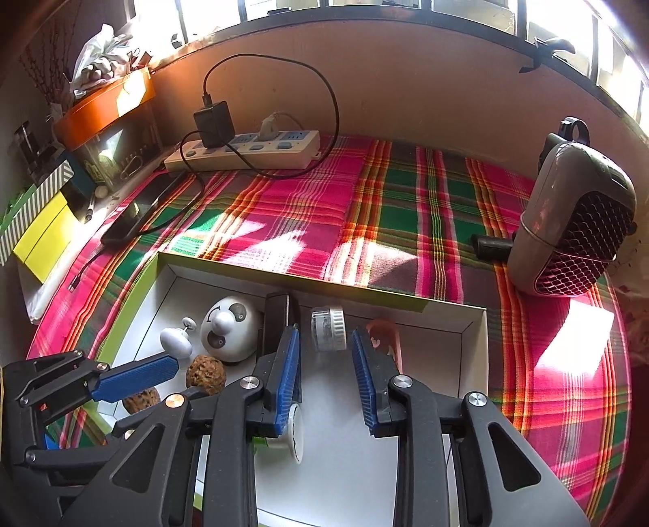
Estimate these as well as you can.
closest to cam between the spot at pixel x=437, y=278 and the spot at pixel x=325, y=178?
The spot at pixel x=437, y=278
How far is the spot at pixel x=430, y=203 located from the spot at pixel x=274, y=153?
Around 7.6 in
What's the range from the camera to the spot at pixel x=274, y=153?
Around 11.0 in
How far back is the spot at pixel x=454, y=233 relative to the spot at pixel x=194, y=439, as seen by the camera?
Around 5.9 in
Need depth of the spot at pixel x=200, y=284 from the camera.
Around 7.5 in
